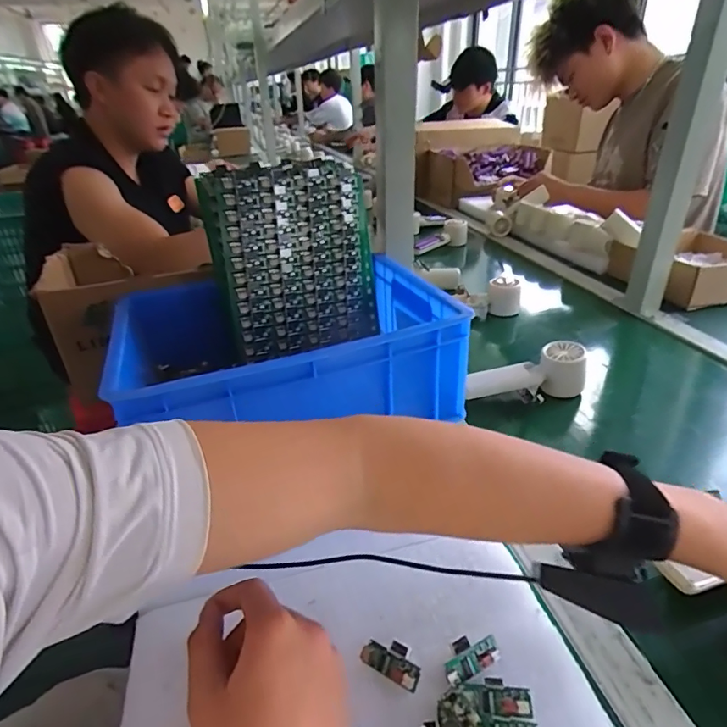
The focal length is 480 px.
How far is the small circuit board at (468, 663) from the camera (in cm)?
30.1
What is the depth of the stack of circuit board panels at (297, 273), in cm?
54.6
